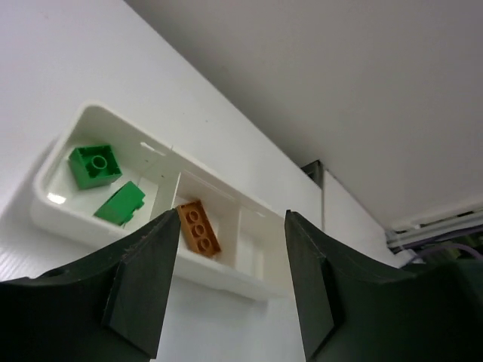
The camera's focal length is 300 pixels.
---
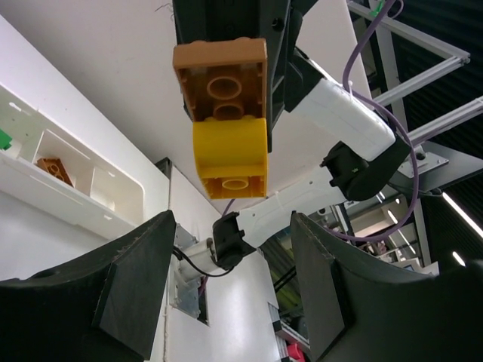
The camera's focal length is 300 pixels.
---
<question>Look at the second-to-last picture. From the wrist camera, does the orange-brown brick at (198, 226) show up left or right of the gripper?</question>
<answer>The answer is left.</answer>
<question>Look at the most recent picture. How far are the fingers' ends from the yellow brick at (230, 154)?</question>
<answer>About 3.9 cm straight-line.</answer>
